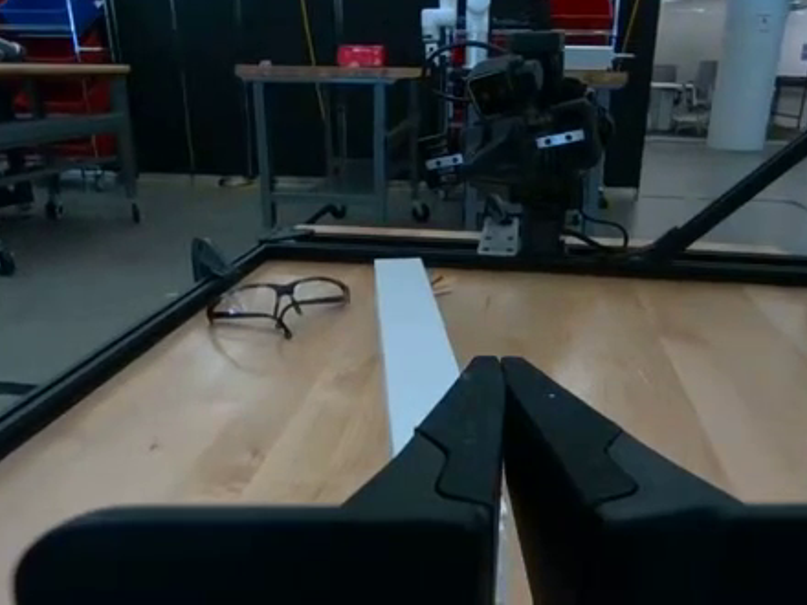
The TCP must translate sideways to align with the white strip near (404,290), by 5.5 cm left.
In the gripper's forward direction, the gap from the tips to the white strip near (404,290) measures 41.8 cm.
